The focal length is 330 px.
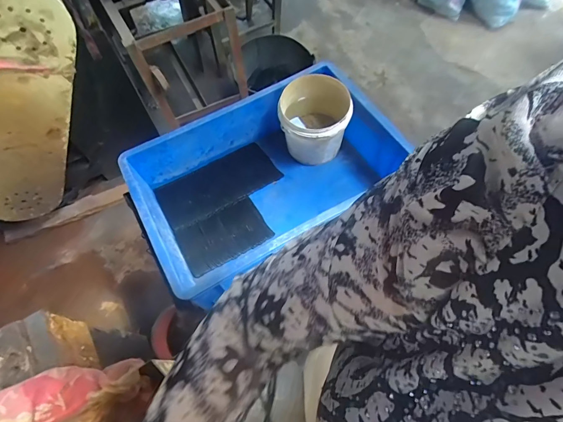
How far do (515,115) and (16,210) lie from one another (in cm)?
152.8

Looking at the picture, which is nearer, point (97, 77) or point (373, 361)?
point (373, 361)

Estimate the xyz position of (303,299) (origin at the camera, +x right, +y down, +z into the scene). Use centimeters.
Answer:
(1.4, 5.8, 21.7)

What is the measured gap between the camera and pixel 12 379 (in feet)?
1.836

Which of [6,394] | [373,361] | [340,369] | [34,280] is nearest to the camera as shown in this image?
[373,361]

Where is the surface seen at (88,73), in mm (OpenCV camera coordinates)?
(-613, -437, 1047)

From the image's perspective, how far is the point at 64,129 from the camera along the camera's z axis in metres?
1.043

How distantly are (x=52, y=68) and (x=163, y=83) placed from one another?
34.0cm

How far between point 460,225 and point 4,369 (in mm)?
738

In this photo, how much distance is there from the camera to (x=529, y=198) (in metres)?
0.122

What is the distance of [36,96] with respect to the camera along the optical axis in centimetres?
91.9

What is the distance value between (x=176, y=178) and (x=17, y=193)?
2.476 feet

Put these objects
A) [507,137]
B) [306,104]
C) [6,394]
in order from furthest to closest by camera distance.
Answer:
[306,104], [6,394], [507,137]

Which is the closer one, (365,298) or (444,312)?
(444,312)

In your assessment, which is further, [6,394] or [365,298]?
[6,394]

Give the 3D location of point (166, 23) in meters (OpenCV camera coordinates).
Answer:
(-0.706, -1.147, 2.018)

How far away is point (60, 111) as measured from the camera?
0.989 metres

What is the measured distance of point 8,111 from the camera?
0.917m

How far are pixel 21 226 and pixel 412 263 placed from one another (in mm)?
1770

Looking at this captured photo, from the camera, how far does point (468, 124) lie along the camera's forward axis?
6.32 inches

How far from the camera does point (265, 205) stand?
0.784m

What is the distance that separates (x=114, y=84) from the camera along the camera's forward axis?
114.7 centimetres
